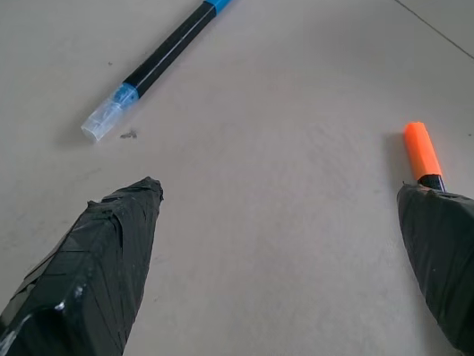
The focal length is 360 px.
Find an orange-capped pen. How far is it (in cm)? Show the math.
Pixel: (422, 153)
Edges: (411, 161), (436, 155)
Span in the image = √((436 - 411)² + (161 - 155)²) = 26 px
Real span ≈ 1.2 cm
Distance from the camera = focal length · real span / span in the image = 360 · 1.2 / 26 = 16.6 cm
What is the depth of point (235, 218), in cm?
15.6
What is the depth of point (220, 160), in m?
0.170
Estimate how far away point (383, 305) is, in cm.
14.1
